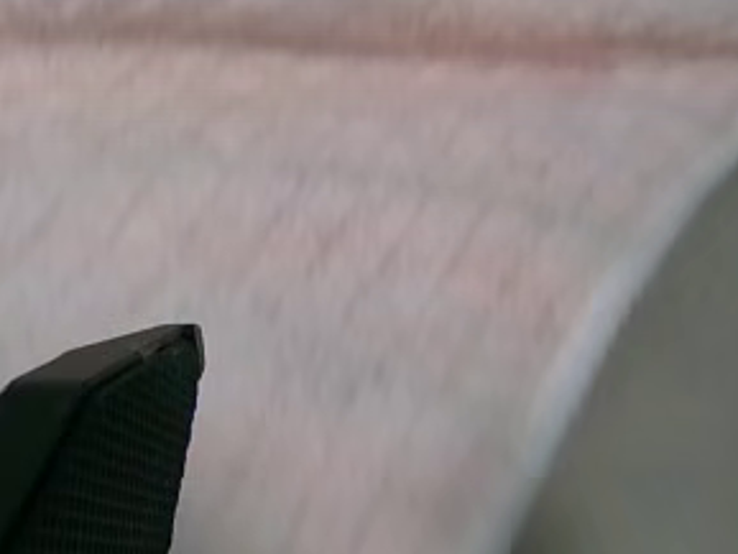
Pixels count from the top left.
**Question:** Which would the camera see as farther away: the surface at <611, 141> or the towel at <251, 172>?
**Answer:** surface at <611, 141>

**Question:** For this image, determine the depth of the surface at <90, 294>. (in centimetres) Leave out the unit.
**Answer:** 18.5

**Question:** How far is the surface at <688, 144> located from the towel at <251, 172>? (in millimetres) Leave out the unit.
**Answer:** 118

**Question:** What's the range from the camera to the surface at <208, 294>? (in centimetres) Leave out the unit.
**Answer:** 18.9

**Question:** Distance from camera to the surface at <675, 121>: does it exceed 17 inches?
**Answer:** No

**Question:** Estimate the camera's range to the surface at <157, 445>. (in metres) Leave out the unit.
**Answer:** 0.093

